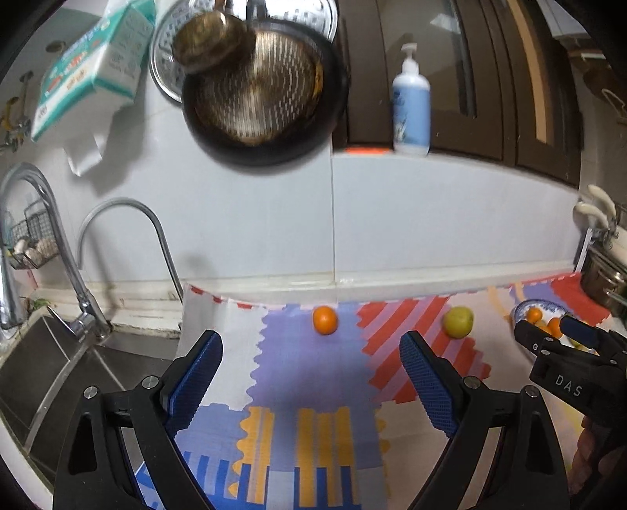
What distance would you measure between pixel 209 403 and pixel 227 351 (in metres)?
0.09

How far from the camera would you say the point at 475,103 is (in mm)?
301

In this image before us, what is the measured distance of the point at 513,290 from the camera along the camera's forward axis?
1.231 feet

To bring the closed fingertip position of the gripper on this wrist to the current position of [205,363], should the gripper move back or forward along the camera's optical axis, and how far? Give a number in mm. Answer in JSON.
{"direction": "back", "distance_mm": 43}

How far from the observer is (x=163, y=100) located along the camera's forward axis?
25.0cm

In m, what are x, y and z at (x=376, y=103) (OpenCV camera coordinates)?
(0.107, -0.268, 0.320)

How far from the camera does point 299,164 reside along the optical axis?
1.019 feet

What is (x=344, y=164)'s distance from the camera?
309 mm

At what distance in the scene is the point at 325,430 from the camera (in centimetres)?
21.5

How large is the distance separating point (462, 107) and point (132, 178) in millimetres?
609

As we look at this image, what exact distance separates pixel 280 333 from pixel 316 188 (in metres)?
0.22

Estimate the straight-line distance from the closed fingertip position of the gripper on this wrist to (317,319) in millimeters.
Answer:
212

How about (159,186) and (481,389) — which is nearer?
(481,389)

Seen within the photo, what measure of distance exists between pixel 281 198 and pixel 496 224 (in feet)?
1.26

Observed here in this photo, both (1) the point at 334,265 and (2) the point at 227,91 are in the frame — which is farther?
(1) the point at 334,265

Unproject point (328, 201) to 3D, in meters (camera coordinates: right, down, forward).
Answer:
(0.026, -0.093, 0.337)

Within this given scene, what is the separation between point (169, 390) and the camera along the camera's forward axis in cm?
6.3

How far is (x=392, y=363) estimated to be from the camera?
29.0 cm

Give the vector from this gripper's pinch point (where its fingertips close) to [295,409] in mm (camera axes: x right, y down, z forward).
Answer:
(-17, 129, 111)

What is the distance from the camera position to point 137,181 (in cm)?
31.0

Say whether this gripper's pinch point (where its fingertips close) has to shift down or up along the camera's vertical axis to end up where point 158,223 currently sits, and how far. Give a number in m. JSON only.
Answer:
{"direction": "up", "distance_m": 0.088}

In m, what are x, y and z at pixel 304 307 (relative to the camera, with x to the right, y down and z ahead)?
(-0.011, 0.067, 0.399)

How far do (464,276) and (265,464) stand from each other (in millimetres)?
425

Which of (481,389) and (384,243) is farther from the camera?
(384,243)

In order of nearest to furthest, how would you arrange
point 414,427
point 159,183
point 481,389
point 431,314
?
point 481,389, point 414,427, point 159,183, point 431,314

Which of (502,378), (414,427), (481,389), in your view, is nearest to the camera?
(481,389)

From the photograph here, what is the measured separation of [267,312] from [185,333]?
14.5cm
